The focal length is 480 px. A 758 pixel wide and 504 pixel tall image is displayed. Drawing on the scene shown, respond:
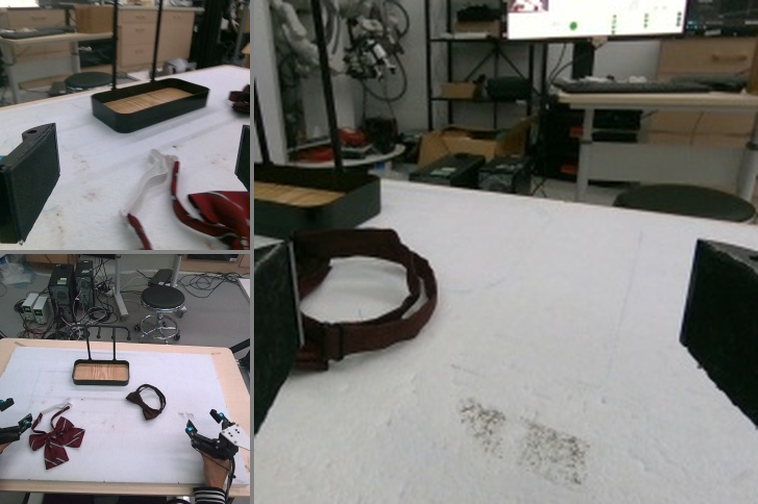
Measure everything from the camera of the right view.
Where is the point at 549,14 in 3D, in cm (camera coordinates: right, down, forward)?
(14.3, -81.2, 163.9)

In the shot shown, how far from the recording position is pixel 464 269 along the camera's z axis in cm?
31.6

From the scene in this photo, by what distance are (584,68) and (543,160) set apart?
120.2cm

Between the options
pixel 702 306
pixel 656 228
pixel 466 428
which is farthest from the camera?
pixel 656 228

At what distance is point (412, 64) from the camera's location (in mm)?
3281

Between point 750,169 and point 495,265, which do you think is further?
point 750,169

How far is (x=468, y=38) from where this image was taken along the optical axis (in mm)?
2738

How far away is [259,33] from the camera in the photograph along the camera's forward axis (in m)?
2.225

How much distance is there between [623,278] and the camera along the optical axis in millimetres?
317

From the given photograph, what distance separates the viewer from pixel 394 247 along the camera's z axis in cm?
29.7

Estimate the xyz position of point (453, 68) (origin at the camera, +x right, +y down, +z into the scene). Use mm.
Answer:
(-388, -1337, 3415)

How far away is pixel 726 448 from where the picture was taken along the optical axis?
19.0 centimetres

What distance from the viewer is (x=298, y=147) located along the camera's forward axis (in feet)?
9.078

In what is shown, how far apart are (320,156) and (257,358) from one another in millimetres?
2865

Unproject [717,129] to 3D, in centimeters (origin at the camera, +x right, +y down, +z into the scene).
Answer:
(92.9, -54.6, 224.6)

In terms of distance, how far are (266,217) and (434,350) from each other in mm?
201

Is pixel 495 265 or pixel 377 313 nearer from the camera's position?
pixel 377 313

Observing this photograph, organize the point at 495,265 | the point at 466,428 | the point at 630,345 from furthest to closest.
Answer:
the point at 495,265, the point at 630,345, the point at 466,428

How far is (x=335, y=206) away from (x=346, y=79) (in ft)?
10.138

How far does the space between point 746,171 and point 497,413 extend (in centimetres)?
187.5

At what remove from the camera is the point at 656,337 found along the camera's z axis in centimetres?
25.6

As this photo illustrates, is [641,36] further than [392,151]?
No

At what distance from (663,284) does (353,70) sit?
124.04 inches
